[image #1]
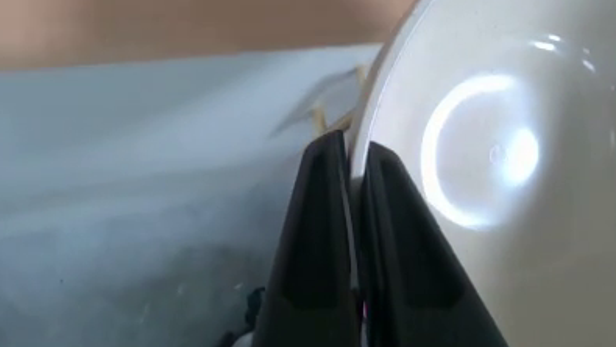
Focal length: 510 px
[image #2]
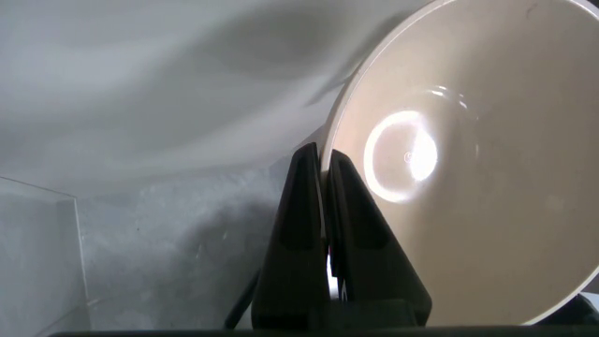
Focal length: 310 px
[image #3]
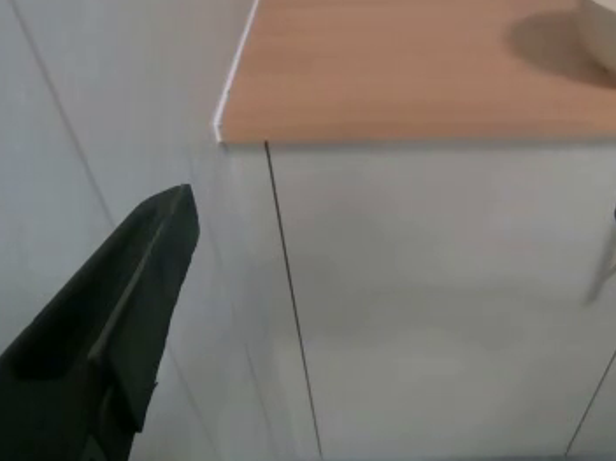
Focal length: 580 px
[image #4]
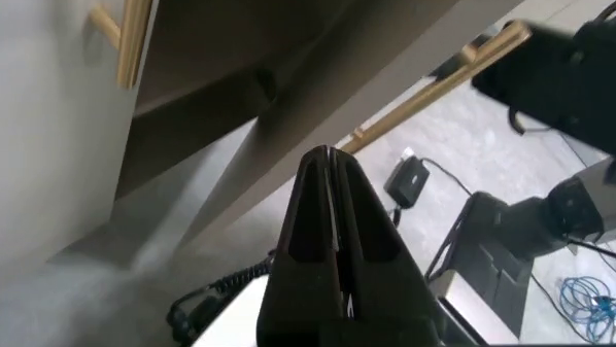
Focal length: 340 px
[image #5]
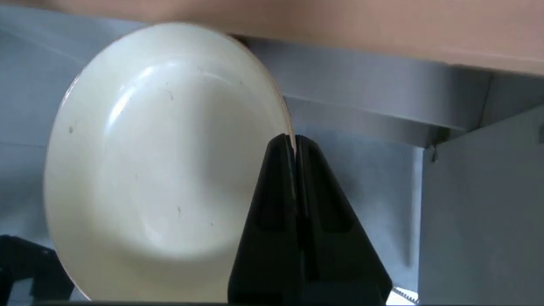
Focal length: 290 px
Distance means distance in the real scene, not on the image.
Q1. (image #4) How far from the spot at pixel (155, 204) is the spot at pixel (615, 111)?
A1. 71.7 centimetres.

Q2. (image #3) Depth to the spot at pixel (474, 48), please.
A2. 53.4 centimetres.

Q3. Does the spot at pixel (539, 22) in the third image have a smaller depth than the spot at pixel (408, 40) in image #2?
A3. No.

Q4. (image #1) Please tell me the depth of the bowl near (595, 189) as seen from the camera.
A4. 18.7 centimetres.

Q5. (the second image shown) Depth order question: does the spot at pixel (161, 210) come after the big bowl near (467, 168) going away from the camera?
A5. Yes.

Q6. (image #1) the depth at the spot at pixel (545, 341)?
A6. 17.4 centimetres.

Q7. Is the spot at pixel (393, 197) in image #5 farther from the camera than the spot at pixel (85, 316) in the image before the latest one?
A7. Yes.

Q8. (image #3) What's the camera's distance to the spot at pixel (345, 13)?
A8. 59.9 centimetres.

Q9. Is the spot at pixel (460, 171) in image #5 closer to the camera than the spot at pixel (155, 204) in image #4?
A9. Yes.

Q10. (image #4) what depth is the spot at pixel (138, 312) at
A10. 60.7 centimetres.

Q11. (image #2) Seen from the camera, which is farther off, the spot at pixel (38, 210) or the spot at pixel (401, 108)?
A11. The spot at pixel (38, 210).

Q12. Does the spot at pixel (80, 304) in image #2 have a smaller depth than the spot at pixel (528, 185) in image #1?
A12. No.

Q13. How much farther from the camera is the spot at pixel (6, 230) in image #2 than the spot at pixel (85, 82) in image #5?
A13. 24.3 centimetres.

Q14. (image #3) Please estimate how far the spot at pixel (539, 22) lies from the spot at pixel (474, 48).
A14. 10.5 centimetres.

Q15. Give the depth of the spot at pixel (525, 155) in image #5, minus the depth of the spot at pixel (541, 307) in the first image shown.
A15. 13.9 centimetres.

